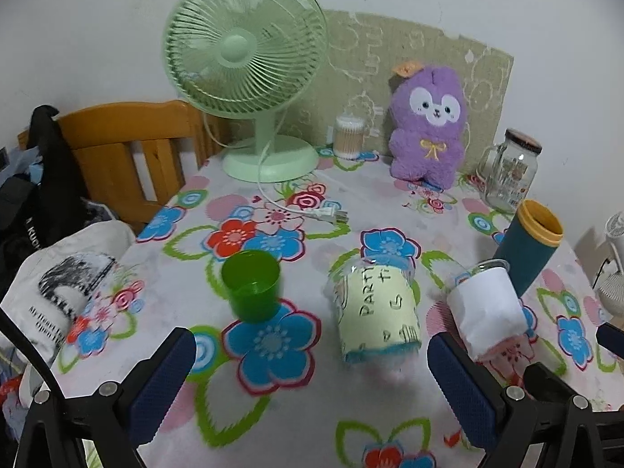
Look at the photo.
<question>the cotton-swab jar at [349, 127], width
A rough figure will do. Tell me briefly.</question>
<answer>The cotton-swab jar at [349, 127] measures 6cm across.</answer>
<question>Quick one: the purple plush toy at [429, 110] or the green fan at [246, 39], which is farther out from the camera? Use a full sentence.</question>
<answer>Of the green fan at [246, 39] and the purple plush toy at [429, 110], the one with the larger depth is the purple plush toy.</answer>
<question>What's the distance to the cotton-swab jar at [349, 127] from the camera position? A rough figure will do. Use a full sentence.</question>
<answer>Looking through the camera, the cotton-swab jar at [349, 127] is about 46cm away.</answer>
